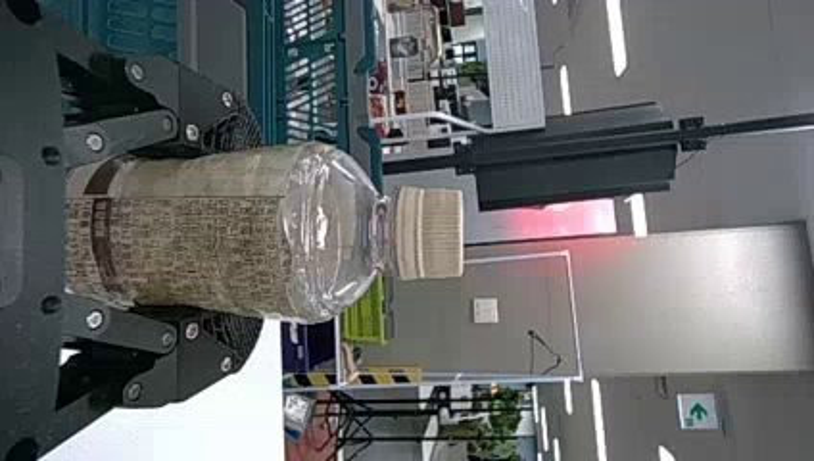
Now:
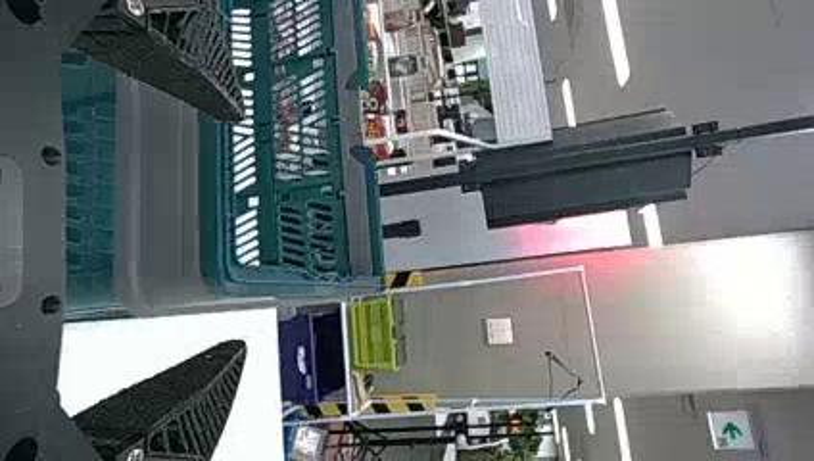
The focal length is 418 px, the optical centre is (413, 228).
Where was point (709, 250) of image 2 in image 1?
[689, 241]
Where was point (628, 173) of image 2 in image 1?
[616, 163]
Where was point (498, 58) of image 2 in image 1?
[497, 44]
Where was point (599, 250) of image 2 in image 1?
[585, 237]
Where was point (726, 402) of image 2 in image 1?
[696, 385]
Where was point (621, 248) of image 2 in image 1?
[606, 236]
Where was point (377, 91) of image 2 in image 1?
[377, 70]
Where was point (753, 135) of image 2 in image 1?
[736, 132]
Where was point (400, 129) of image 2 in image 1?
[399, 110]
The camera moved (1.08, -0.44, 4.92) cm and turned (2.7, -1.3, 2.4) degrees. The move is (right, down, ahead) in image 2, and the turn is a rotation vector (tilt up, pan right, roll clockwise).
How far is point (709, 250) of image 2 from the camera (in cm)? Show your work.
Match in image 1: (689, 241)
Lens distortion: small
Corrected for the turn = (689, 241) rotated by (-2.7, 1.3, -2.4) degrees = (704, 249)
Parallax in x = 704 - 709 = -5 px, too small to triangulate
Depth by eye ≈ 196.2 cm
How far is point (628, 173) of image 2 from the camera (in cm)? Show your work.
Match in image 1: (616, 163)
Lens distortion: small
Corrected for the turn = (616, 163) rotated by (-2.7, 1.3, -2.4) degrees = (624, 174)
Parallax in x = 624 - 628 = -4 px, too small to triangulate
Depth by eye ≈ 143.0 cm
